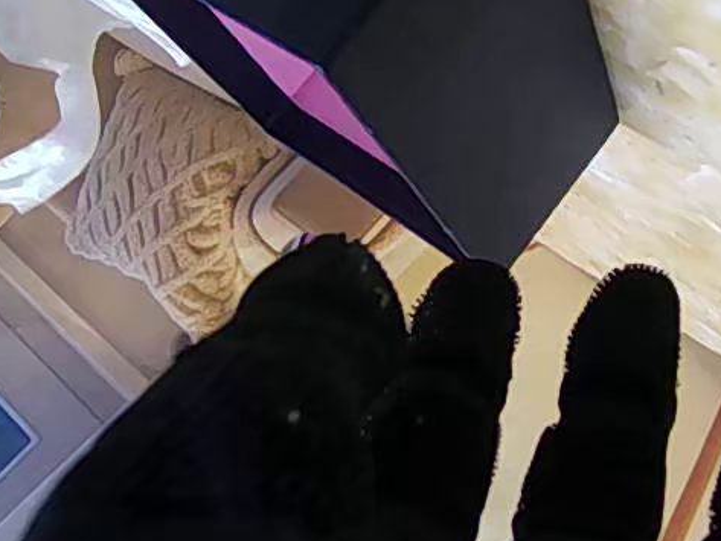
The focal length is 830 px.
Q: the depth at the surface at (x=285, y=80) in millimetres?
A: 336 millimeters
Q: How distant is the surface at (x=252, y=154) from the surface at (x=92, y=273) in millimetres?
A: 151 millimeters
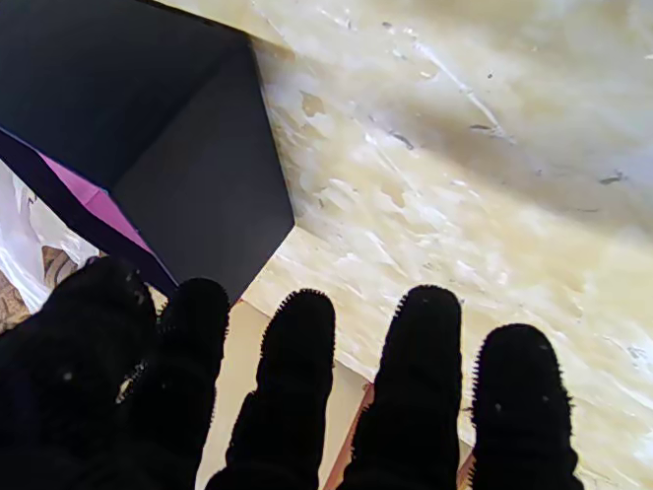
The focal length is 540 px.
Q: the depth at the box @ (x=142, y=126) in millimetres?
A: 178 millimeters
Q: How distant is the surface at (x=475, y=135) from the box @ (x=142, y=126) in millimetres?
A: 105 millimeters
